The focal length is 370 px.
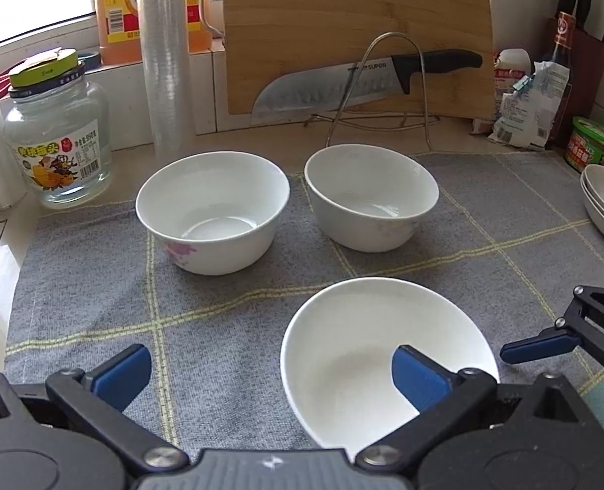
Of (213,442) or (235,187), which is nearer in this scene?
(213,442)

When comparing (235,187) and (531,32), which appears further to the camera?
(531,32)

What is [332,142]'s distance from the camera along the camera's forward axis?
44.1cm

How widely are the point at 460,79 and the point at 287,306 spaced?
0.368 meters

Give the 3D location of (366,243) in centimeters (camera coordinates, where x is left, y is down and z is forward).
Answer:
(-4.8, -0.1, 27.4)

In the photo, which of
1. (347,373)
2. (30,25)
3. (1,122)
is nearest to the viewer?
(347,373)

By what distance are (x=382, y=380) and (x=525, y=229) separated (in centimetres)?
25.7

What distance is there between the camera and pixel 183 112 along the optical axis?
0.346m

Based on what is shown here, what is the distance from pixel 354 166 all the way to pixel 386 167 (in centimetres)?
2.9

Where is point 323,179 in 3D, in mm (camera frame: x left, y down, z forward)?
(-19, -55, 312)

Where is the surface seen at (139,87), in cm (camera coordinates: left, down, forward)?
(18.5, -18.7, 37.6)

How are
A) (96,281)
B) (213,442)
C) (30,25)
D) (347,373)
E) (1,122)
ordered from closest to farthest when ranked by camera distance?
(213,442)
(347,373)
(96,281)
(1,122)
(30,25)

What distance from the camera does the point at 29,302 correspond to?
0.749 ft

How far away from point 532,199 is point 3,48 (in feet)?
2.413

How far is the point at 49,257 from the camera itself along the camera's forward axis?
10.45 inches

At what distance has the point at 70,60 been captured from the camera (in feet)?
0.862

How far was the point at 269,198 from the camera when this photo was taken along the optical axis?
0.280 meters

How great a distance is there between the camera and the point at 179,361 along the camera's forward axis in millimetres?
212

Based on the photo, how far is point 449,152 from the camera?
0.438m

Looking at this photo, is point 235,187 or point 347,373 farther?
point 235,187

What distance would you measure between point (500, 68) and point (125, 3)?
1.772 feet

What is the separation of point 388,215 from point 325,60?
18.2 centimetres

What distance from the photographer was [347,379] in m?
0.200
